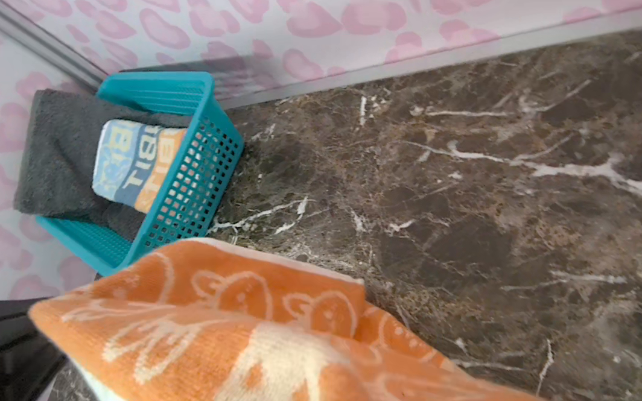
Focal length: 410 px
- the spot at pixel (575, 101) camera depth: 0.35 meters
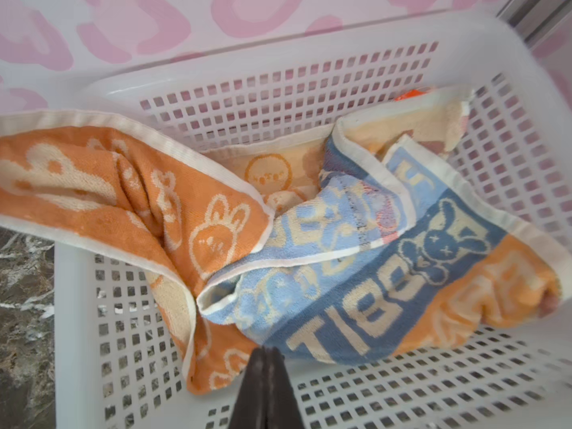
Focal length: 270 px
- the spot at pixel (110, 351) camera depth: 0.15 meters
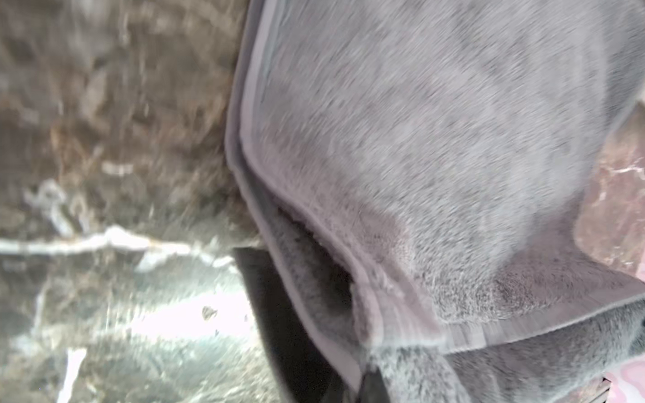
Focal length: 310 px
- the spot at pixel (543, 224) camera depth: 0.26 meters
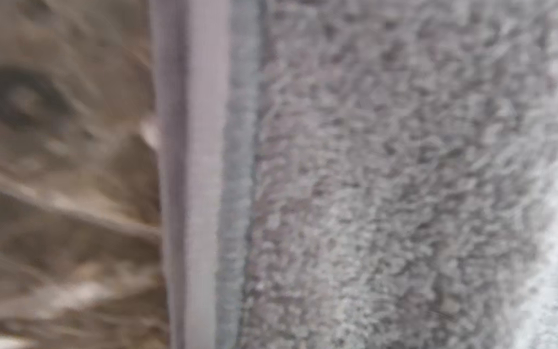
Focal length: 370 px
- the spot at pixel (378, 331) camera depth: 0.08 meters
